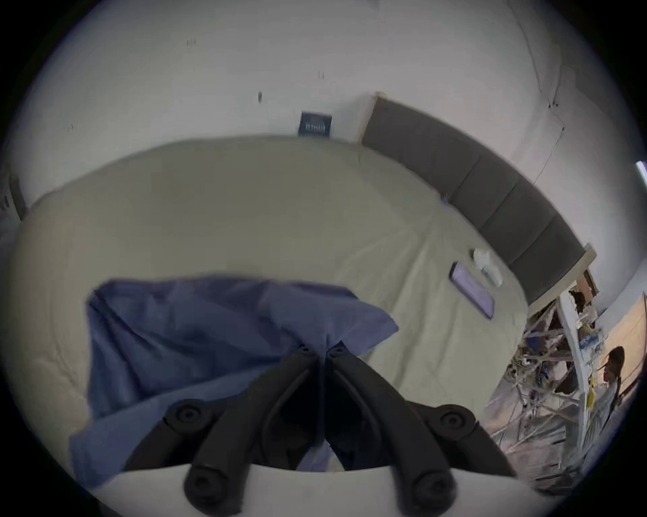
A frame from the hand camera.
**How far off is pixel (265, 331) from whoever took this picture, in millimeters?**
191 mm.

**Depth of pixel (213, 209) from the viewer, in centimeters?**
32.1 cm.

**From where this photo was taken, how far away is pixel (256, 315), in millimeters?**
200 mm.

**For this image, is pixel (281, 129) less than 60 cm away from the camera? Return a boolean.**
False

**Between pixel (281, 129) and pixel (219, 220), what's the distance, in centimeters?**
75.2 cm.

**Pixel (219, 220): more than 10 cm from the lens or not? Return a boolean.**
True

